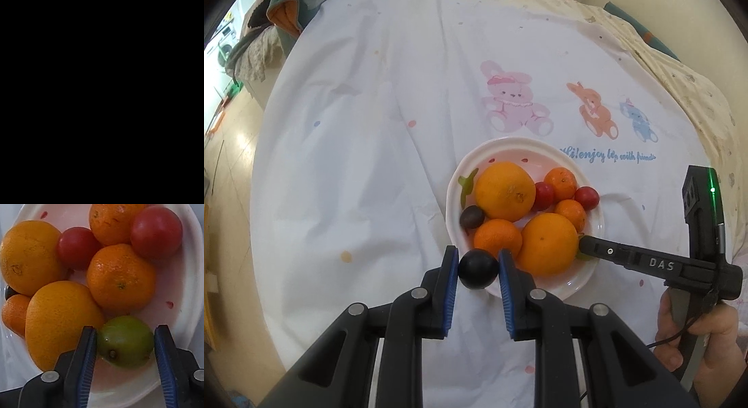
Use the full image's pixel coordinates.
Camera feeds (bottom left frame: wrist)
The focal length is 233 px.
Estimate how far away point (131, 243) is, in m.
0.135
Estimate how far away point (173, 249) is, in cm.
12.6
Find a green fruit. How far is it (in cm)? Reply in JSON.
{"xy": [125, 342], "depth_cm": 11.1}
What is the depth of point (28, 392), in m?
0.069
